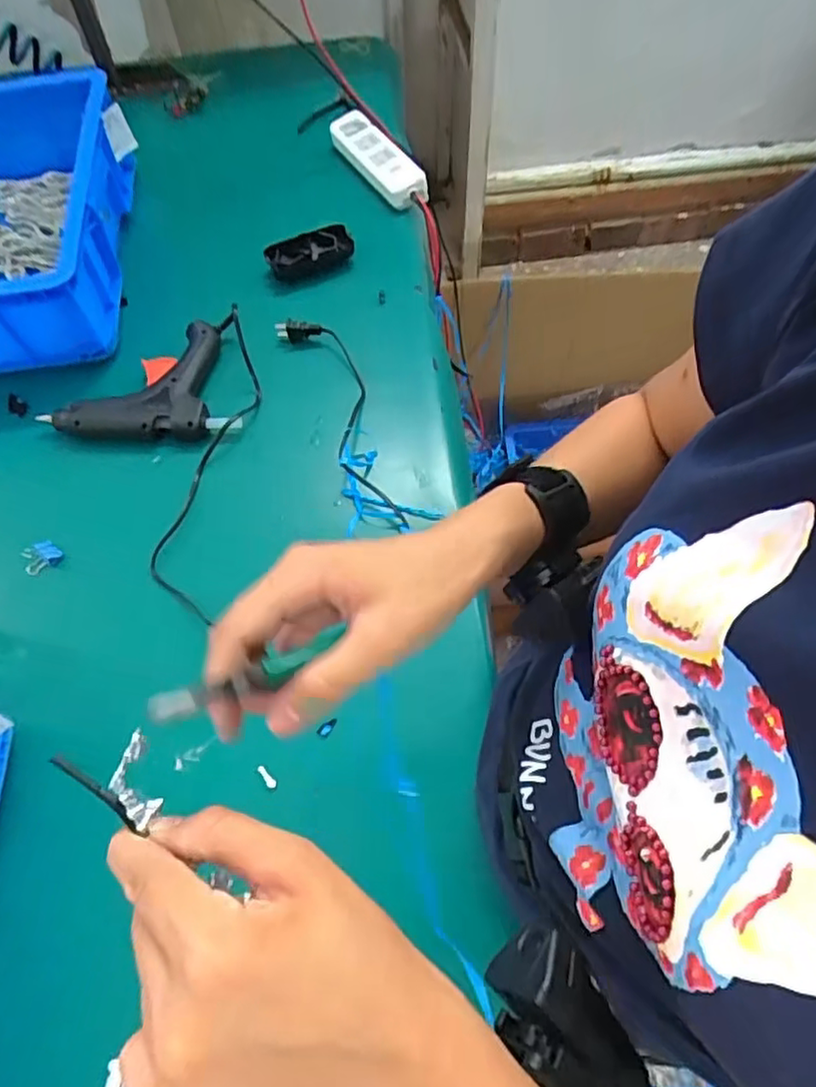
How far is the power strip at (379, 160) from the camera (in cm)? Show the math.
Edge pixels: (340, 116), (425, 201)
Physical size ≈ 14.4 cm
Size in the image = √((425 − 340)² + (201 − 116)²) = 120 px
Focal length ≈ 630 px
Distance = focal length × physical size ÷ size in the image = 630 × 14.4 ÷ 120 = 75.6 cm
